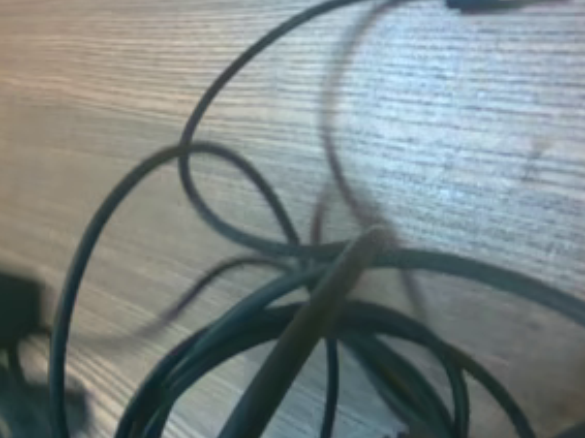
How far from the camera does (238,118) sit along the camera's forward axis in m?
0.269

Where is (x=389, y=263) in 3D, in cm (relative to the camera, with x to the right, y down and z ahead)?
(2.9, 1.4, 21.9)

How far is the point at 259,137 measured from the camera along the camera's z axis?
0.261 meters

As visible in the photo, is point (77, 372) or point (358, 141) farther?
point (77, 372)

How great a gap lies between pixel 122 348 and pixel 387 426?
144mm

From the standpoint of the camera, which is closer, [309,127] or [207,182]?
[309,127]

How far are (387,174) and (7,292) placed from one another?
0.433 feet

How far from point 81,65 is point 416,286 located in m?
0.229

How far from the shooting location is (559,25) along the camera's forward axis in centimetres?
19.5

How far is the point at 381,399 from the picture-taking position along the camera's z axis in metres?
0.216

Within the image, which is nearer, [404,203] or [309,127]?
[404,203]

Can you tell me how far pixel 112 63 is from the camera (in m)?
0.332

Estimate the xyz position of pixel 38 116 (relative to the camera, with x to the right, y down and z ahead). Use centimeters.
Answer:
(-14.9, -6.1, 37.9)

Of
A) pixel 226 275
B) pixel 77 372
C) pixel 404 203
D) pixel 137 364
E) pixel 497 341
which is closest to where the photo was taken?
pixel 497 341

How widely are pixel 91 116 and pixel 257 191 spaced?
0.417ft

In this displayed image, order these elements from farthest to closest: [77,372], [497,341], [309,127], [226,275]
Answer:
[77,372]
[226,275]
[309,127]
[497,341]

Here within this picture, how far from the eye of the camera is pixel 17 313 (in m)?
0.127

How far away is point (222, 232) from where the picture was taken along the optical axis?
10.61 inches

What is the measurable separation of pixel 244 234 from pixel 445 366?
0.310ft

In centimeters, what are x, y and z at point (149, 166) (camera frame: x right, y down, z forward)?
(-6.6, -2.4, 30.4)

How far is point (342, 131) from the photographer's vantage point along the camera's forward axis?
236 mm

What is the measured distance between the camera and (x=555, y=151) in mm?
192

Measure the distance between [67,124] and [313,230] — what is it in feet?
0.600
